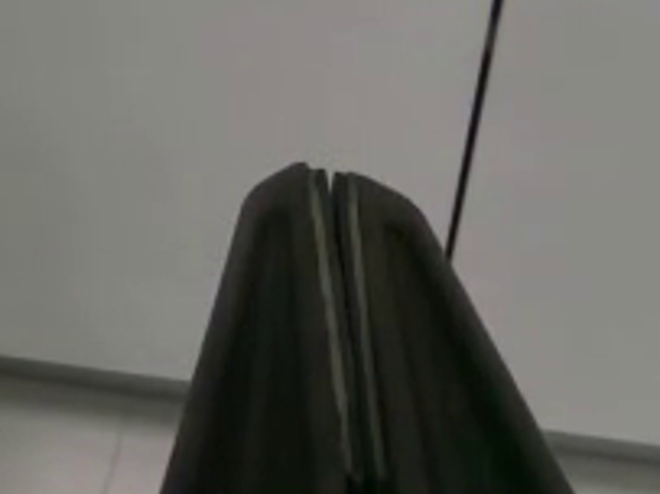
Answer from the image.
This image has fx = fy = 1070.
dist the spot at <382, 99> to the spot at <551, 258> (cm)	15
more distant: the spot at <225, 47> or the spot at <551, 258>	spot at <551, 258>
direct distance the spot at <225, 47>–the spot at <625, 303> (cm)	29
